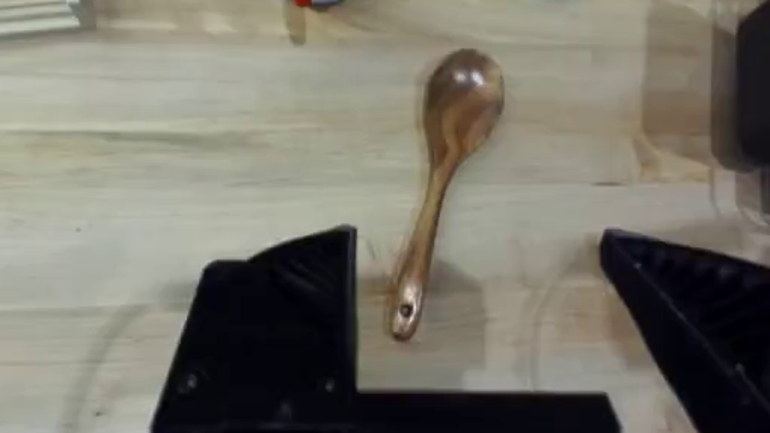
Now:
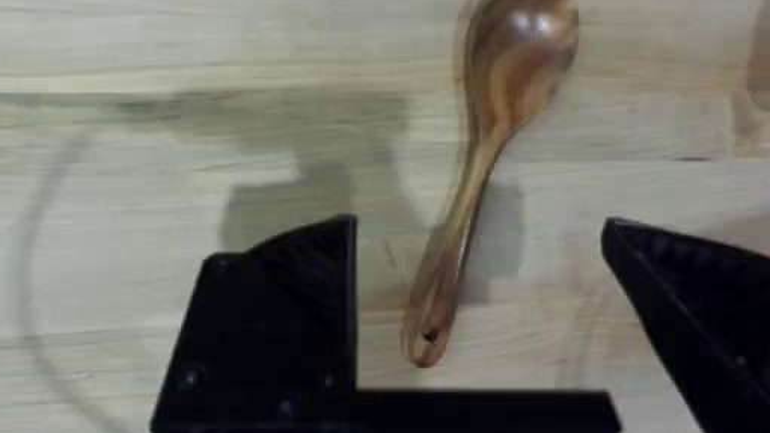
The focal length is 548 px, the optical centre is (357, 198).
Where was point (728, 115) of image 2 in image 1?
[631, 151]
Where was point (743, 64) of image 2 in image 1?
[637, 115]
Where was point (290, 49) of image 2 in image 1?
[296, 104]
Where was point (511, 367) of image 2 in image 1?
[474, 345]
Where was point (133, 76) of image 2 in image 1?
[185, 121]
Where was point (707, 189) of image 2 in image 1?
[622, 206]
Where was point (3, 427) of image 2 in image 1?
[69, 379]
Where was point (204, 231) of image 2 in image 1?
[233, 230]
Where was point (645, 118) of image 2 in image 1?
[565, 153]
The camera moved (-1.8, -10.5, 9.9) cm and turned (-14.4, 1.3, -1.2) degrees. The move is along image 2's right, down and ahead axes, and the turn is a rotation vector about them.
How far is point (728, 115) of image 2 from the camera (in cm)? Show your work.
Same point in image 1: (631, 151)
Lens distortion: small
Without the rotation = (631, 151) rotated by (14.4, -1.3, 1.2) degrees = (632, 14)
Parallax in y = 14 - 115 = -101 px
Pixels from centre = 14 - 198 = -184 px
Depth = (focal length * move down - pixels from centre * move ahead) / parallax = (548 * (-10.5) - (-184) * 9.9) / (-101) = (-5754 - (-1821.6)) / (-101) = -3932.4 / (-101) = 38.9 cm
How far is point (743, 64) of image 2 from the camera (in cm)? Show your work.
Same point in image 1: (637, 115)
Lens distortion: small
Without the rotation = (637, 115) rotated by (14.4, -1.3, 1.2) degrees = (644, -26)
Parallax in x = 644 - 743 = -99 px
Pixels from centre = 644 - 357 = 287 px
Depth = (focal length * move right - pixels from centre * move ahead) / parallax = (548 * (-1.8) - 287 * 9.9) / (-99) = (-986.4 - 2841.3) / (-99) = -3827.7 / (-99) = 38.7 cm
